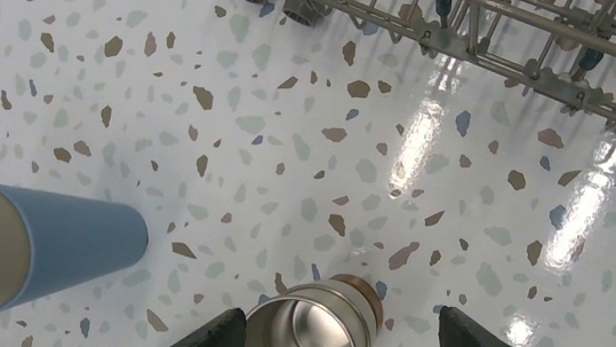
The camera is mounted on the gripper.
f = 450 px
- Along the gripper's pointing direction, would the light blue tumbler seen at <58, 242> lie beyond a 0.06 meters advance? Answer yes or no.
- Yes
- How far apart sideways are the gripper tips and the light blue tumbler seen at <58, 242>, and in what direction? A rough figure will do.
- It's 8 inches to the left.
